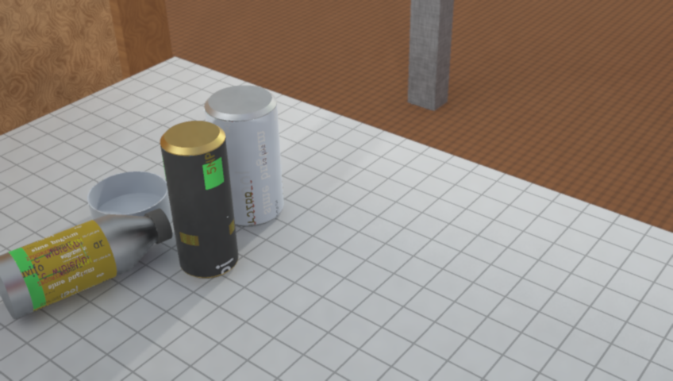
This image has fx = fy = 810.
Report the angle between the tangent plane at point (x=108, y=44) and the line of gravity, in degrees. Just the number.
0
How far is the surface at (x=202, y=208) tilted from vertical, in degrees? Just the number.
0
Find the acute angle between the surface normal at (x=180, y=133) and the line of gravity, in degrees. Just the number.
0
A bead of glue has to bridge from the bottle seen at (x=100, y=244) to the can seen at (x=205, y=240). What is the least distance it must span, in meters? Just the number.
0.008
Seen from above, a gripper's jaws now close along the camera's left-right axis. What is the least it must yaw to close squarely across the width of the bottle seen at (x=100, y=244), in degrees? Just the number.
54
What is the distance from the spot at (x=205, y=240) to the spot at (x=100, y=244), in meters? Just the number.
0.089
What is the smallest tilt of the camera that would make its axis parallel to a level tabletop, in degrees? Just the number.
34
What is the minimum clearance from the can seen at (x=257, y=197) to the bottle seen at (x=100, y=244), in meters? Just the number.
0.060
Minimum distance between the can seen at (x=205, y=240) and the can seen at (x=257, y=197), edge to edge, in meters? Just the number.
0.029
